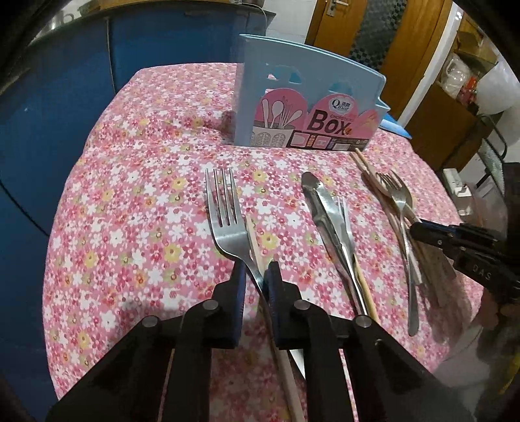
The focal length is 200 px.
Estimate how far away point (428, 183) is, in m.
0.25
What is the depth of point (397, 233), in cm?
17.0
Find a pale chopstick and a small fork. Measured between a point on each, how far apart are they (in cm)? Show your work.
Pale chopstick: pixel (282, 361), depth ~ 9.8 cm
Small fork: pixel (226, 221), depth ~ 14.3 cm
Gap in the image plane ~ 9.2 cm
Depth gap = 14.3 - 9.8 = 4.5 cm
Distance = sqrt(gap in the image plane**2 + depth gap**2) = sqrt(9.2**2 + 4.5**2) = 10.2 cm
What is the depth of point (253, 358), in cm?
9.8
